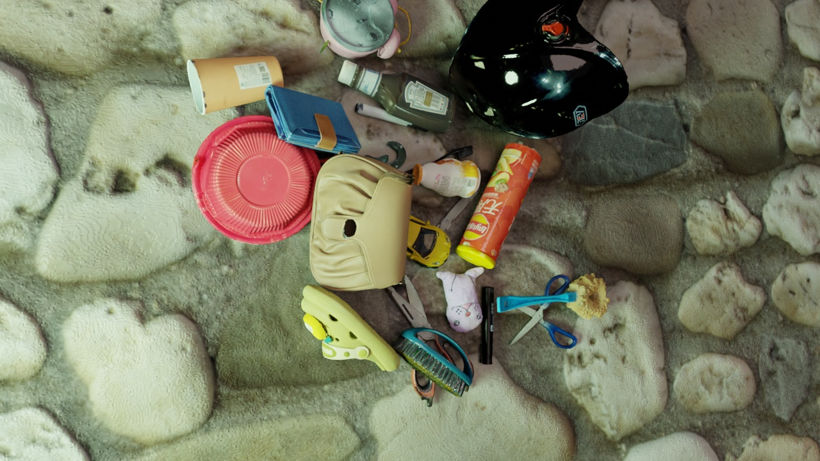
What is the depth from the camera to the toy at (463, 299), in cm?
98.1
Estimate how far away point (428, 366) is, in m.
0.906
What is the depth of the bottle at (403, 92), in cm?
95.6
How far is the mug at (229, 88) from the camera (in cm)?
86.0
